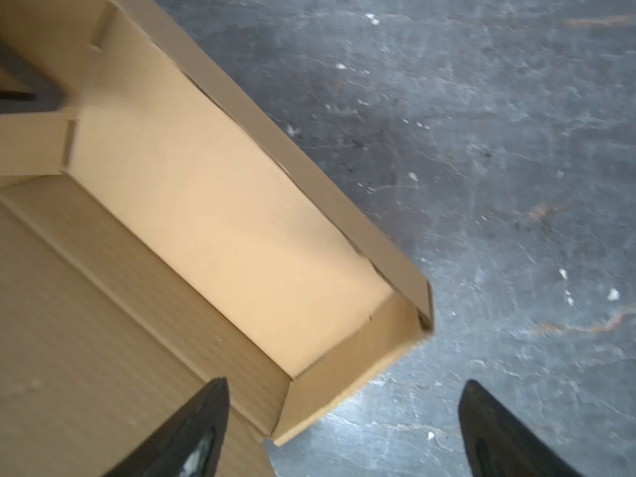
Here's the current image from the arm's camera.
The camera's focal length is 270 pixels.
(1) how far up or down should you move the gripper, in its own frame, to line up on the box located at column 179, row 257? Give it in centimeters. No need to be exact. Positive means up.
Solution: -3
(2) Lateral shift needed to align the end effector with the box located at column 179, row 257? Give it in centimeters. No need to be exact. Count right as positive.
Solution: -14
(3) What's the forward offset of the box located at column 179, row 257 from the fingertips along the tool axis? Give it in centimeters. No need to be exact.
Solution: 13
